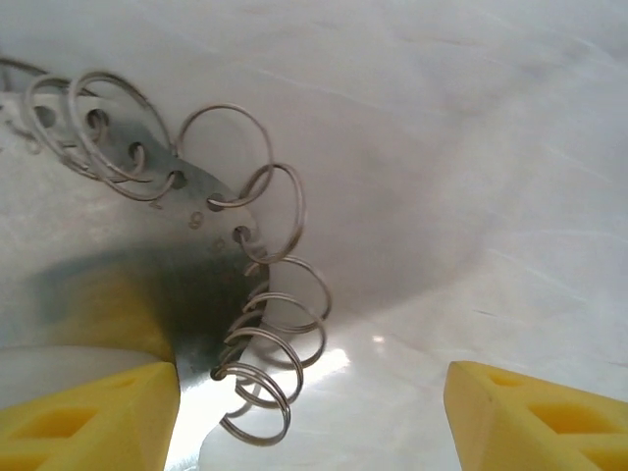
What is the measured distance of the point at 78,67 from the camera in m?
0.08

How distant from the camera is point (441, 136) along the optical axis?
0.355 ft

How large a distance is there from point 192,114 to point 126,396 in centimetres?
6.0

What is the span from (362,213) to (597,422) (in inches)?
2.55

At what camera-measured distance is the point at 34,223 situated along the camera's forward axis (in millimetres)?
80

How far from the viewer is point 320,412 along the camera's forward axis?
0.365 ft

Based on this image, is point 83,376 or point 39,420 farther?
point 83,376

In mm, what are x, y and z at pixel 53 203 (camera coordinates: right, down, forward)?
(-54, -7, 81)

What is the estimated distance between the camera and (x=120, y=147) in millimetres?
83

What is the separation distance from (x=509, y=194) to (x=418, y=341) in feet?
0.18

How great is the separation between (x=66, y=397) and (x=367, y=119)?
0.300 feet

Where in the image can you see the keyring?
(241, 235)

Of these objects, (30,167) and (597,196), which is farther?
(597,196)

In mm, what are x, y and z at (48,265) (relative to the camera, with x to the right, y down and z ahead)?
(-56, 6, 82)

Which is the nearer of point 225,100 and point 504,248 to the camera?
point 225,100

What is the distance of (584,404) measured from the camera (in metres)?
0.07

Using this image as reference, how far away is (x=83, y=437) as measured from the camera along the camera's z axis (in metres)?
0.06

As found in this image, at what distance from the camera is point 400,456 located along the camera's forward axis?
0.12 m
